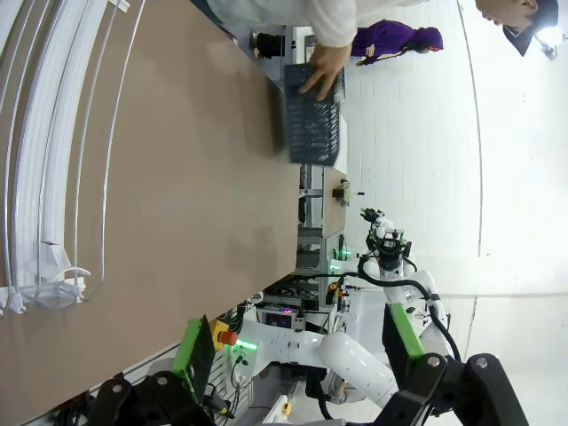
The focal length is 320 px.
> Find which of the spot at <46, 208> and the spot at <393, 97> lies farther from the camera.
spot at <393, 97>
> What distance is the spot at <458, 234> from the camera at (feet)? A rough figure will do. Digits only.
13
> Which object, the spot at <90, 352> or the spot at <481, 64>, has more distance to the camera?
spot at <481, 64>
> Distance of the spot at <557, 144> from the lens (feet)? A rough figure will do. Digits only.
11
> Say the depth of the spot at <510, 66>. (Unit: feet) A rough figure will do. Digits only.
12
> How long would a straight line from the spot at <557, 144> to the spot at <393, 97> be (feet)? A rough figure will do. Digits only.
9
